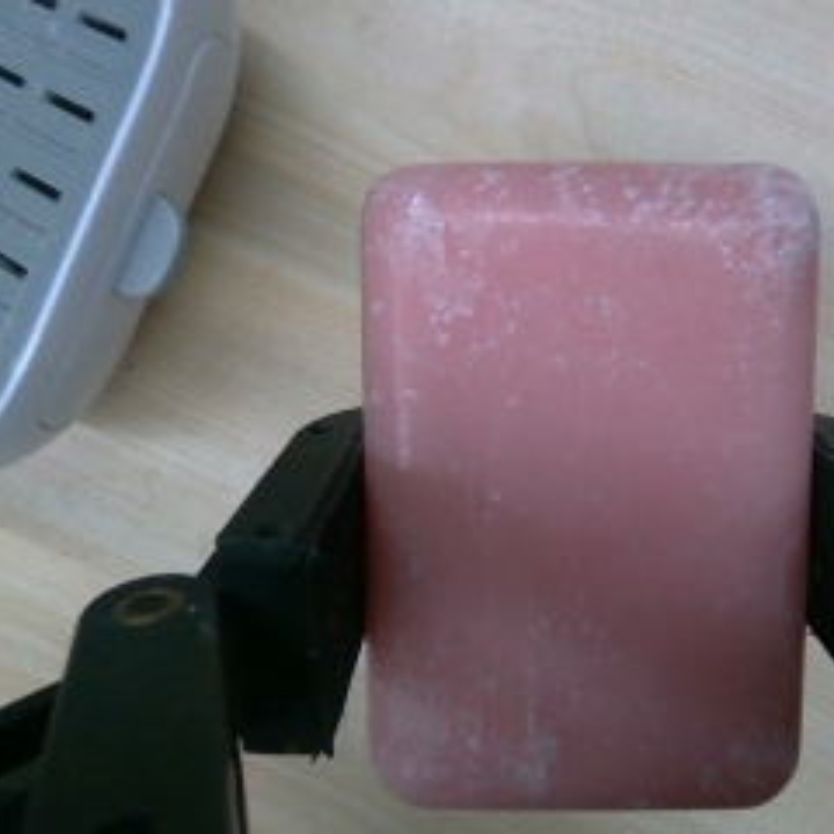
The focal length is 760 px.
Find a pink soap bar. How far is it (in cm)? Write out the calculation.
Pixel: (592, 290)
Opposite edges: (370, 486), (807, 486)
Size in pixels = 807 - 370 = 437 px
True size ≈ 4.6 cm
Depth = focal length · true size / size in pixels = 760 · 4.6 / 437 = 8.0 cm
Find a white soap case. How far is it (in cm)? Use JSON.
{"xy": [1, 126], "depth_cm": 15.3}
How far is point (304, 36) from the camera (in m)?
0.178
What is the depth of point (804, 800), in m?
0.186
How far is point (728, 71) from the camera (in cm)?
17.3
